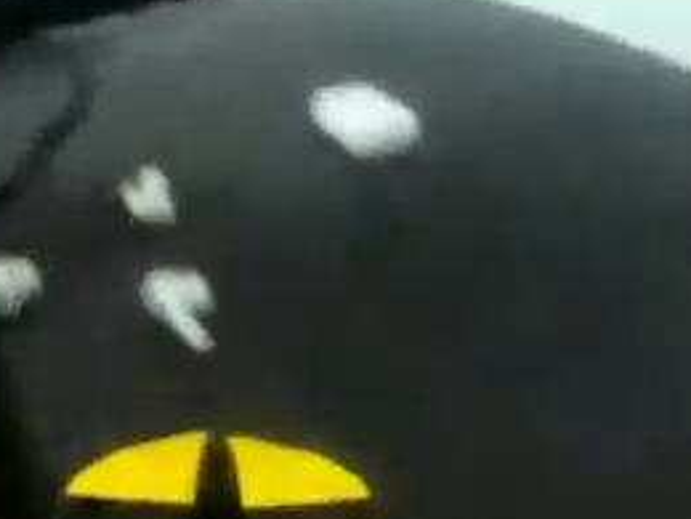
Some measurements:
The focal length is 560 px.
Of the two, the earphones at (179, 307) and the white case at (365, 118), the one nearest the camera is the earphones.
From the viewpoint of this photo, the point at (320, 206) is 26 cm away.
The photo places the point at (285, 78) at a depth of 40 cm.
